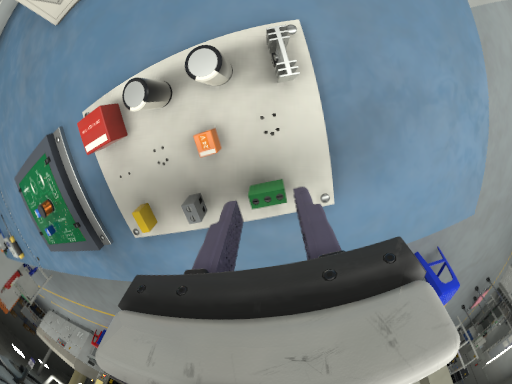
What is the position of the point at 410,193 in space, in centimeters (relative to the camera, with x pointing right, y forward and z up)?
(18.2, 18.4, -0.2)

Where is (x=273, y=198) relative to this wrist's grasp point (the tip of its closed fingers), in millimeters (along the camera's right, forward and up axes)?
(5, 8, 5)

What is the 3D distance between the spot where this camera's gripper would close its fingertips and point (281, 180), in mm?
31

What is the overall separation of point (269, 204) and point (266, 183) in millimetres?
21

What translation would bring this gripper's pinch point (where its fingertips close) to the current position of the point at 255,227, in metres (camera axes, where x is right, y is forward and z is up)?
(-0.009, 0.061, -0.028)

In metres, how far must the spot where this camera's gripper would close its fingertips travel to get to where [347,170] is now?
0.091

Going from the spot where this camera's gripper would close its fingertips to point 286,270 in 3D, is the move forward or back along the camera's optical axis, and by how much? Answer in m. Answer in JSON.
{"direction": "back", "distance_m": 0.092}

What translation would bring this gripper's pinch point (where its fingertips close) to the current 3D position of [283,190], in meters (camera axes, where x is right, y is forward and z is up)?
(0.013, 0.004, 0.012)

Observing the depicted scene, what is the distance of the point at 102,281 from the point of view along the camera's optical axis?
170.2cm

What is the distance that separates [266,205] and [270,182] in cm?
2.3

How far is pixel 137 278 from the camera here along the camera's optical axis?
0.071 meters

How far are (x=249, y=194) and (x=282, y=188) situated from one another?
0.027 m

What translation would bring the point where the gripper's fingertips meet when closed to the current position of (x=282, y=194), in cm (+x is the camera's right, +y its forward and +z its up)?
(1.3, 0.6, 0.8)

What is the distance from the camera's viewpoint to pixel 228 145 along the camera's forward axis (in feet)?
0.539

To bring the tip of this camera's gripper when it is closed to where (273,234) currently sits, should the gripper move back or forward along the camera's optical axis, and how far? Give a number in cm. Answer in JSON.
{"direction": "forward", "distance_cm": 6.4}

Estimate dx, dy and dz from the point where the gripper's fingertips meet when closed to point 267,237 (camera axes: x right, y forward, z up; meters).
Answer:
(0.004, 0.066, -0.041)

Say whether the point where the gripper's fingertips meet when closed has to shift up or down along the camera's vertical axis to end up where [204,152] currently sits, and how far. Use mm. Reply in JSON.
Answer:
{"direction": "up", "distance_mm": 42}

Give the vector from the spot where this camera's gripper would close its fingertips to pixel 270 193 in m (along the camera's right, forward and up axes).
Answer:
(0.003, 0.006, 0.009)

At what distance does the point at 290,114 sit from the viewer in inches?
5.91

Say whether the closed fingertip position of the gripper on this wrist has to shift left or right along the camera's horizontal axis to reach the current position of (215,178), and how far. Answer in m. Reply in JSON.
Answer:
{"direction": "left", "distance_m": 0.046}
